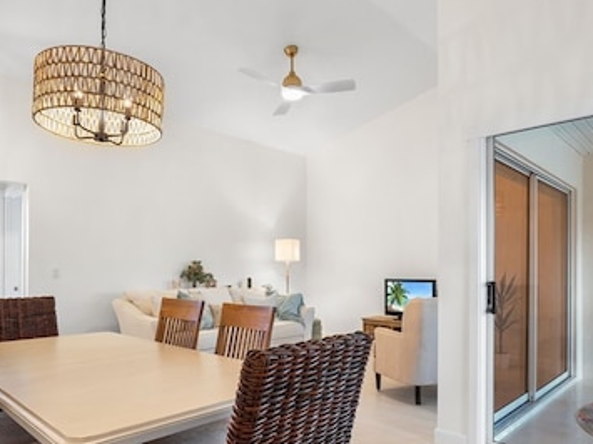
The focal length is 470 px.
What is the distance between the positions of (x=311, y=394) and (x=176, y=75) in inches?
181

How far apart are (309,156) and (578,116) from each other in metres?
5.12

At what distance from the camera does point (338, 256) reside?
22.8ft

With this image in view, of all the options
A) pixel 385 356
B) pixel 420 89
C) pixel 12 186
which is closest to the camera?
pixel 385 356

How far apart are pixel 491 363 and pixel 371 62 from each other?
346cm

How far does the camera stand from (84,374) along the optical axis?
1.70 metres

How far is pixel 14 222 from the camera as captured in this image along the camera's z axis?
5.14 meters

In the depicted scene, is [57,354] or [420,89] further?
[420,89]

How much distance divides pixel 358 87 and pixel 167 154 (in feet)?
7.98

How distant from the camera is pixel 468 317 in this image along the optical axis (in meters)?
2.80

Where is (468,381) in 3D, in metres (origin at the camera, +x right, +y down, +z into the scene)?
(1.06, 0.98, 2.77)

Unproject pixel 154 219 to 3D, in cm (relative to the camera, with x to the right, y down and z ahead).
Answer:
(-171, -1, 574)

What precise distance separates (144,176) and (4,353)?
3740mm

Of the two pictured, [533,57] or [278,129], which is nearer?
[533,57]

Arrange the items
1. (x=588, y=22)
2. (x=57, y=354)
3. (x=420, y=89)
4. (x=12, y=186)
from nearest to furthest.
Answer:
(x=57, y=354), (x=588, y=22), (x=12, y=186), (x=420, y=89)

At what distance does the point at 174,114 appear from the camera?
5855mm

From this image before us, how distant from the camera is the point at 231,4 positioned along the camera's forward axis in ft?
13.4

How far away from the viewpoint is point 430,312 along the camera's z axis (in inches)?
145

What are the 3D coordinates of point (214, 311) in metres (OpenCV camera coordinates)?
(-0.89, 1.00, 5.11)

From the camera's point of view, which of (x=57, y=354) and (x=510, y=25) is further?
(x=510, y=25)

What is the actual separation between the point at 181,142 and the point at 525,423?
487cm

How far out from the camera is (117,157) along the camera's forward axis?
5460 millimetres

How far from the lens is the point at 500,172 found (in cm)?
300
